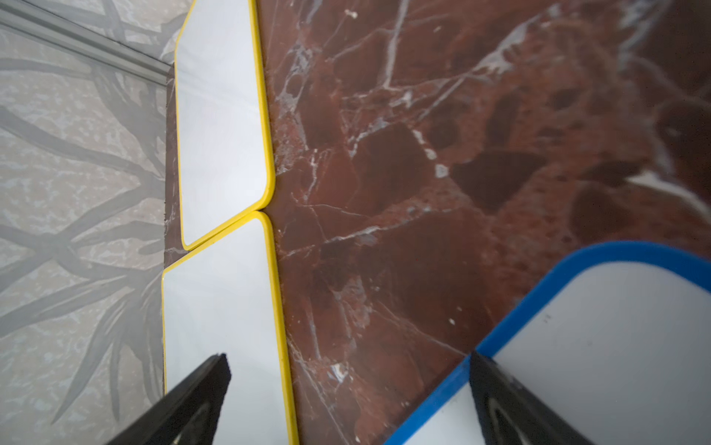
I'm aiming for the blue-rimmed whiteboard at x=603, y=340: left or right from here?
right
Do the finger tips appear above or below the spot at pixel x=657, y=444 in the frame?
above
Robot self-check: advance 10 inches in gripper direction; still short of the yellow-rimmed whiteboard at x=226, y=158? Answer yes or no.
no
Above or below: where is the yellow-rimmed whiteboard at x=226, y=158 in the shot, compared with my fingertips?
above
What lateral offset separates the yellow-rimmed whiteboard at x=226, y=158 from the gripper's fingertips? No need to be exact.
5 inches left
